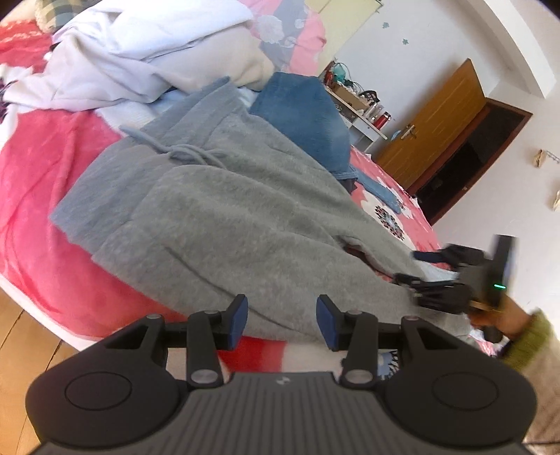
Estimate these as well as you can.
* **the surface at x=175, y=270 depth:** 18.3 cm
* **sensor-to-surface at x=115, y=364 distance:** 5.8 cm
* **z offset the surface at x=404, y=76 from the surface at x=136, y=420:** 208.9 cm
